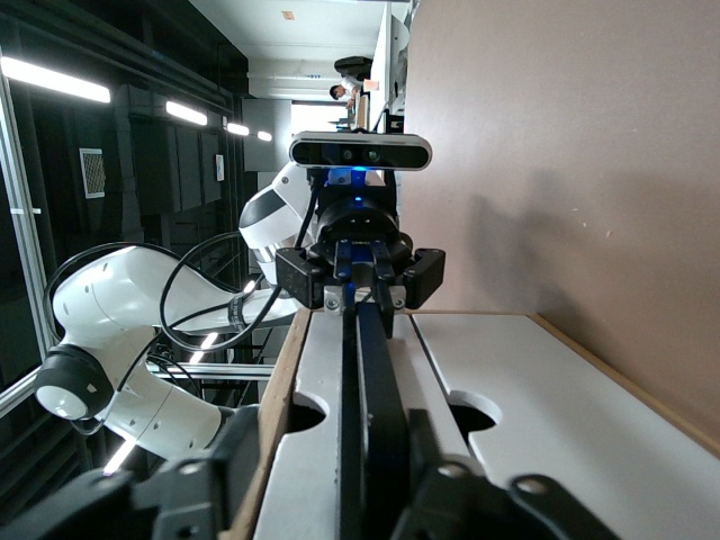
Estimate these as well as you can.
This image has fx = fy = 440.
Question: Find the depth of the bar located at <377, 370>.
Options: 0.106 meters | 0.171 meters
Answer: 0.171 meters

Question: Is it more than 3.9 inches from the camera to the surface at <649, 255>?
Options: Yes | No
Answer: Yes

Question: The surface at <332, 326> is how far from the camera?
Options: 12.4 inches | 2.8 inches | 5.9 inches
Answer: 12.4 inches

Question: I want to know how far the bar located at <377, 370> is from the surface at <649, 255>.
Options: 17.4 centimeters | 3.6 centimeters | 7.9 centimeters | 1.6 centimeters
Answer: 17.4 centimeters

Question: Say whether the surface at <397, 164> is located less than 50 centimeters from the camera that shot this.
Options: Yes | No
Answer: Yes

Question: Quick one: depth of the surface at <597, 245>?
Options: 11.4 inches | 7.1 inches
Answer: 11.4 inches

